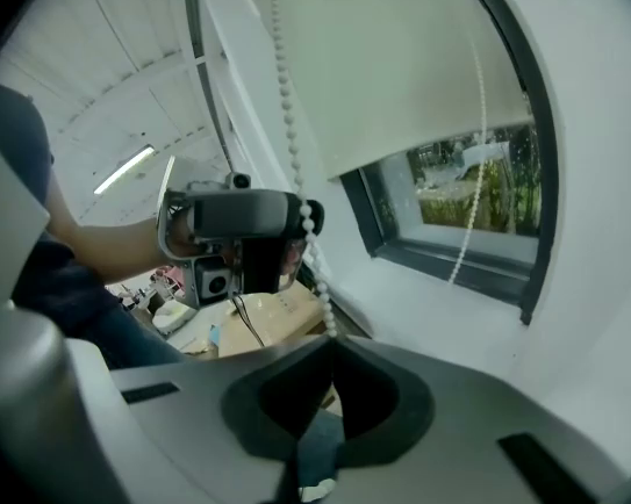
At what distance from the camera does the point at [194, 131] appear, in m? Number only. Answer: 2.58
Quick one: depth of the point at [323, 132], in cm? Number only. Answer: 67
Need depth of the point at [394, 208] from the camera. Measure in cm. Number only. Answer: 94
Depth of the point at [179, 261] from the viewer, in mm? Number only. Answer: 149
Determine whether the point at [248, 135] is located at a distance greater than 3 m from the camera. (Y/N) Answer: N
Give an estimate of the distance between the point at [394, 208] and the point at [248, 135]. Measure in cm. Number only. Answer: 139
